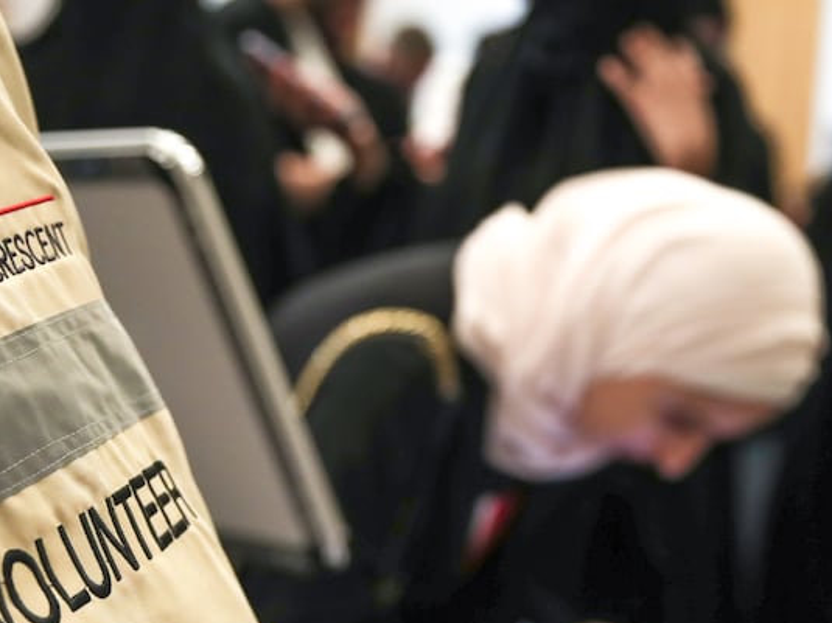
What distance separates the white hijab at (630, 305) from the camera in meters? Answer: 1.68m
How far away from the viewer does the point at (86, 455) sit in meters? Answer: 0.97m
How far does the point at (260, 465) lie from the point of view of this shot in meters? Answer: 1.34m
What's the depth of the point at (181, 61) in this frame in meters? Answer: 2.07m
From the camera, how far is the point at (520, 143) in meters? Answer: 2.19m
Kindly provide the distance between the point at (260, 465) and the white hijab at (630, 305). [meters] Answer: 0.48m
